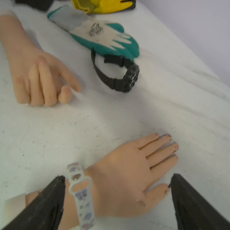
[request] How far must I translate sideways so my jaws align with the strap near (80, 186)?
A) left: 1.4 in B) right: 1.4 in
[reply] A)
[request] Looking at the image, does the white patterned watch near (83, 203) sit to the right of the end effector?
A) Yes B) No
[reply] B)
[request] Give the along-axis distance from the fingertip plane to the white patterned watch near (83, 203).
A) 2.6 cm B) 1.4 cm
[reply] B)
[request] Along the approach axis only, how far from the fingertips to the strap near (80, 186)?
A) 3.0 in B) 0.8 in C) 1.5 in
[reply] B)
